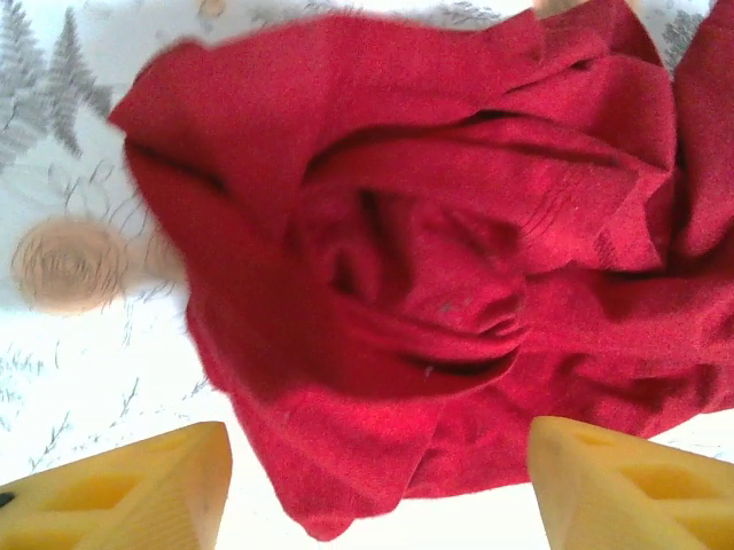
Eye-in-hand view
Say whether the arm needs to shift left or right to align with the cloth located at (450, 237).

right

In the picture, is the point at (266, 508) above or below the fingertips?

below

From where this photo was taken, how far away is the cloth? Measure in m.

0.160 meters

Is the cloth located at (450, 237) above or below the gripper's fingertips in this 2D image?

above

